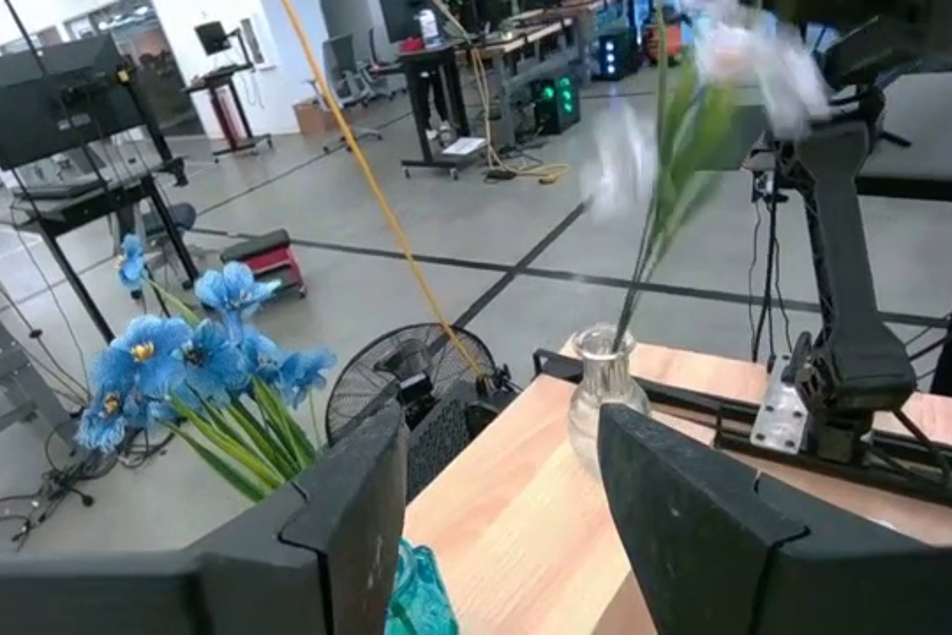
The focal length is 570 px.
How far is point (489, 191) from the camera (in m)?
4.034
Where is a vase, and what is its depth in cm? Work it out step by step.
Location: (607, 387)
Edges: (572, 400), (647, 400)
Size in the image = 647 - 572 = 75 px
Physical size: about 6.4 cm
Distance = focal length * physical size / size in the image = 570 * 6.4 / 75 = 48.6 cm
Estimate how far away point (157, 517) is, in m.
1.992
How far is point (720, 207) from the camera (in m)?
3.130
